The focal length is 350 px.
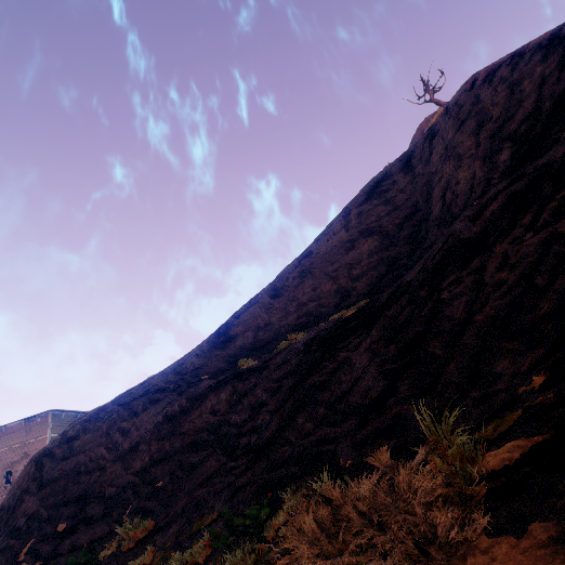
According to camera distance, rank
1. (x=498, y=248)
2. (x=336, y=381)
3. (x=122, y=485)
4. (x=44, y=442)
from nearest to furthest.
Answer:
(x=498, y=248) < (x=336, y=381) < (x=122, y=485) < (x=44, y=442)

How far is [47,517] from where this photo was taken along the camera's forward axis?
10050 mm

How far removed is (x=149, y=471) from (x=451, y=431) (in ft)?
30.5

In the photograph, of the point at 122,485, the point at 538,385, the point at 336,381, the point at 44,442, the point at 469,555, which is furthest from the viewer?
the point at 44,442

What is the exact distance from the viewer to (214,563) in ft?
15.4

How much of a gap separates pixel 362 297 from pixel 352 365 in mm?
5185

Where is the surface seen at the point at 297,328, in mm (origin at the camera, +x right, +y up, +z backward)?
(615, -1802, -13294)

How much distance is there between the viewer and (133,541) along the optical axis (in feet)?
23.3

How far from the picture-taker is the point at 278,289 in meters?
15.9

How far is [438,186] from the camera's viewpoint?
10.9 meters

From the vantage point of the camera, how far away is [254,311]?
15.8 metres

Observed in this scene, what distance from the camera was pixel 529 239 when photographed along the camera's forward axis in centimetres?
433

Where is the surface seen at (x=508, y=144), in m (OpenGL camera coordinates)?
(5.24, 3.17, -7.79)

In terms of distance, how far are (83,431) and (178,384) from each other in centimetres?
408

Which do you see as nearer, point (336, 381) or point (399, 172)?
point (336, 381)

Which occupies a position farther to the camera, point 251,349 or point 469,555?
point 251,349

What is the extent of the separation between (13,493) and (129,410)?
447 centimetres

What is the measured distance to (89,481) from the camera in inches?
429

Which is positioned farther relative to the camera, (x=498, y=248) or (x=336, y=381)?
(x=336, y=381)

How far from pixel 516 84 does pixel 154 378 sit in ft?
54.4

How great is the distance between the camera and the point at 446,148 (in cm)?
1084

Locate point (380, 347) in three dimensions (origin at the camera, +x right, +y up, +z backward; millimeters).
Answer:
(1848, -1232, -6315)

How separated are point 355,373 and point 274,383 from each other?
3.33 m
